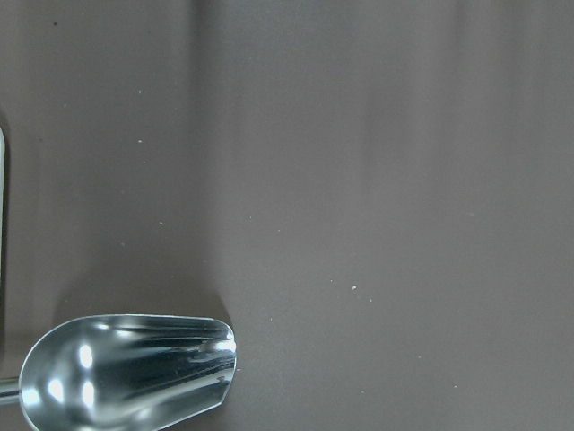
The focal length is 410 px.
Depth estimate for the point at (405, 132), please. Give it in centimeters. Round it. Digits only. 32
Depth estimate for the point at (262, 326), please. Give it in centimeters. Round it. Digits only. 33
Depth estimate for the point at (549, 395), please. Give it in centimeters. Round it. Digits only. 35
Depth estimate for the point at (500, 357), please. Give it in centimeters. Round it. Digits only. 34
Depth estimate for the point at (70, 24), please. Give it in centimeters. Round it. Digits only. 31
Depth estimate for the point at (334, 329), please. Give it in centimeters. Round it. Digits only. 33
